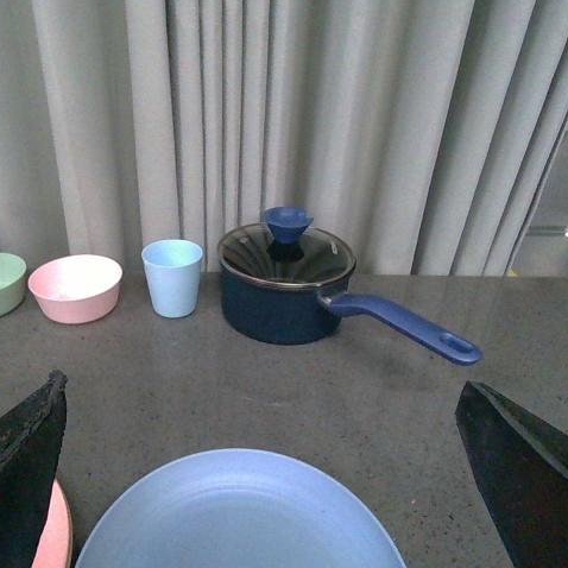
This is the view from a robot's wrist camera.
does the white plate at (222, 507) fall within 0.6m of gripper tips Yep.
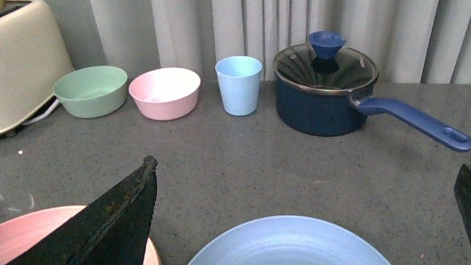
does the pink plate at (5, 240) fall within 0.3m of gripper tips Nope.
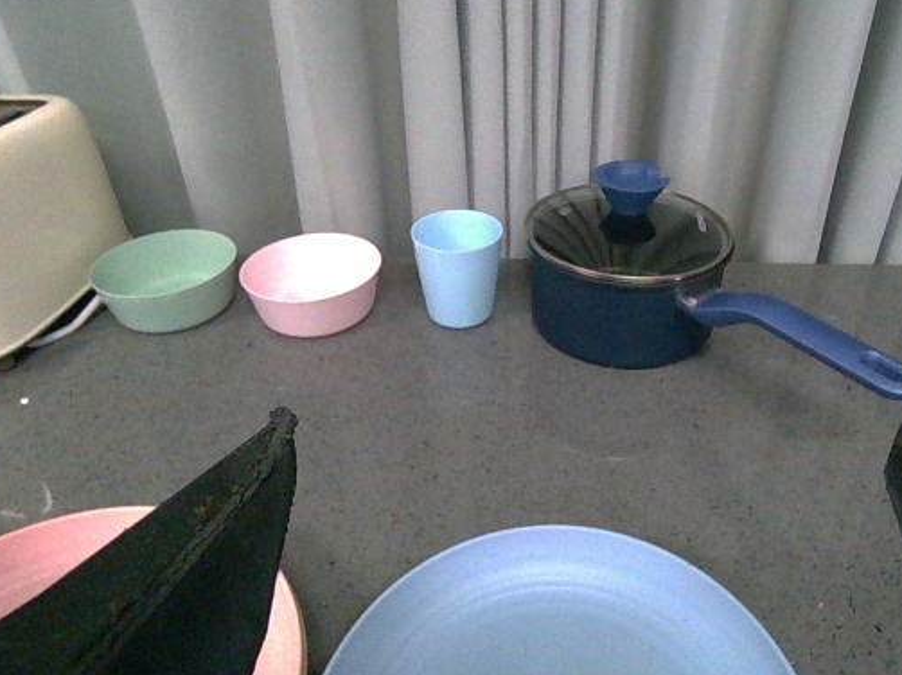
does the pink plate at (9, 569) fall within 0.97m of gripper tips Yep.
